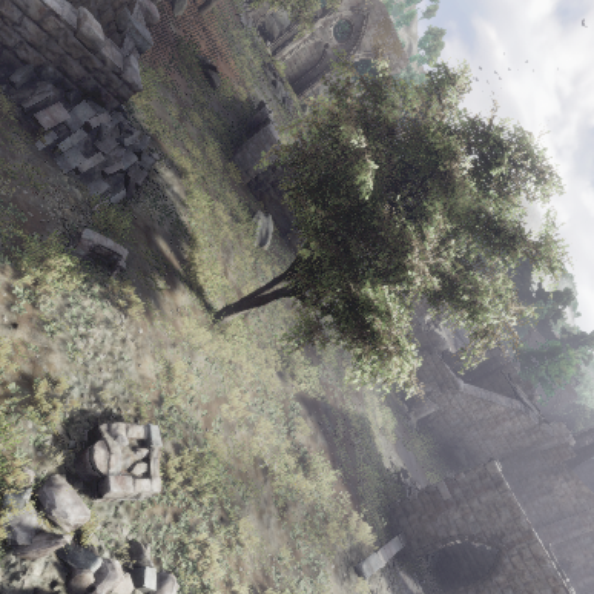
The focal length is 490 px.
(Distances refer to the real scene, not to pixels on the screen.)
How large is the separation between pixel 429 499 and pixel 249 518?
10410 mm

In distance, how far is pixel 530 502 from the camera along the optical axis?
119 feet

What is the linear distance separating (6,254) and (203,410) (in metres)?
6.03

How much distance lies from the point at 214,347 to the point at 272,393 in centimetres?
340

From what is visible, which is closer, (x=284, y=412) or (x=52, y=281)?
(x=52, y=281)

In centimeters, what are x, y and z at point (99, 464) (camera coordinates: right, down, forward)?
(-350, 295, 822)

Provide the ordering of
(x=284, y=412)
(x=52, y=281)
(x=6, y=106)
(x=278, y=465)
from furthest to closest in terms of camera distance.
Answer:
(x=284, y=412)
(x=278, y=465)
(x=6, y=106)
(x=52, y=281)

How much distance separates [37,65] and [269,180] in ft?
44.4

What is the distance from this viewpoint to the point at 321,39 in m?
44.2

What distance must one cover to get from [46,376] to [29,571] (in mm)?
3414

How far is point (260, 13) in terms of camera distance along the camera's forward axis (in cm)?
4148

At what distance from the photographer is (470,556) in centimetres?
2348

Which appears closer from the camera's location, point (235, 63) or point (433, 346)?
point (235, 63)

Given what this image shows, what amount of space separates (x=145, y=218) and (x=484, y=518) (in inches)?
657

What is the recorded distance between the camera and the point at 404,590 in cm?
1836

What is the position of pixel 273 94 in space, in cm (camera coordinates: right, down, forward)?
(-182, -1459, 3727)

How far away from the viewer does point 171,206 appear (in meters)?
16.2

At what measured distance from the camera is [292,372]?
749 inches

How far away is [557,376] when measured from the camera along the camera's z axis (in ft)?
155

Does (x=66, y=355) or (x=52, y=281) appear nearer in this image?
(x=66, y=355)

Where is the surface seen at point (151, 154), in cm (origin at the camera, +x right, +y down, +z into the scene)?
(-487, -465, 1647)

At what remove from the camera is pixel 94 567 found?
23.3 ft

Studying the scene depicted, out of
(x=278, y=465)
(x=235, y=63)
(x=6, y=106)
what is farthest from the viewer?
(x=235, y=63)
